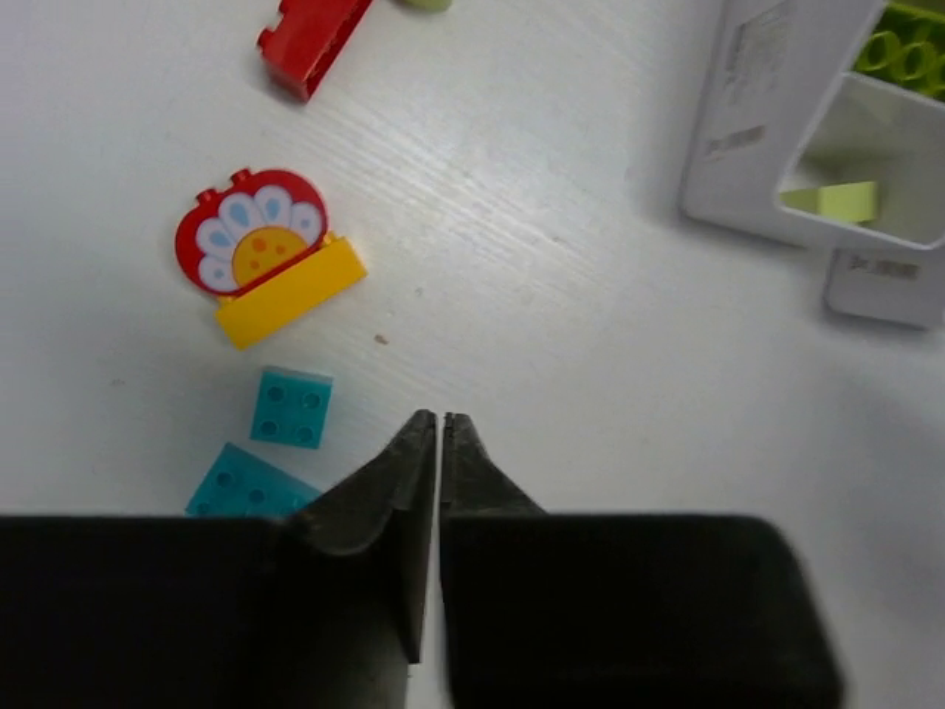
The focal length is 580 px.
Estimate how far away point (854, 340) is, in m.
0.345
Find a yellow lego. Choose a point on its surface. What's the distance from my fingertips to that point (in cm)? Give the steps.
Where the fingertips would meet: at (440, 425), depth ≈ 14.9 cm
Yellow lego: at (251, 316), depth ≈ 24.1 cm
Forward = object depth - fingertip depth = 24.1 - 14.9 = 9.2 cm
Right of the fingertips ≈ -8.2 cm
Down from the fingertips ≈ -3.5 cm
Straight-line distance = √(forward² + right² + down²) = √(9.2² + (-8.2)² + (-3.5)²) = 12.8 cm
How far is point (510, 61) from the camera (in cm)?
27.5
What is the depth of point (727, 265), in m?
0.318
